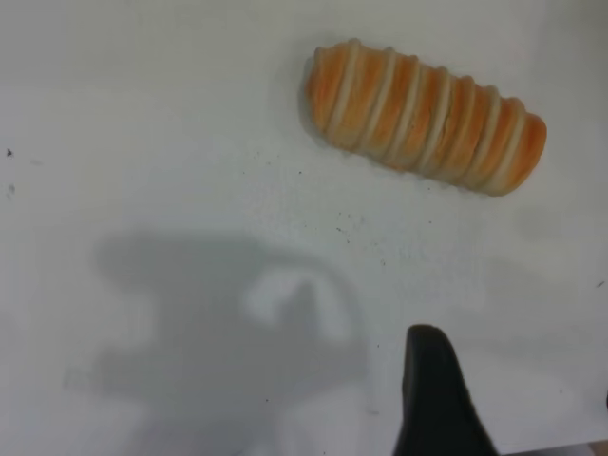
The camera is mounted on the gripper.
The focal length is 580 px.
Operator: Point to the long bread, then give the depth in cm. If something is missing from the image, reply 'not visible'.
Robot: (426,116), 30.0 centimeters
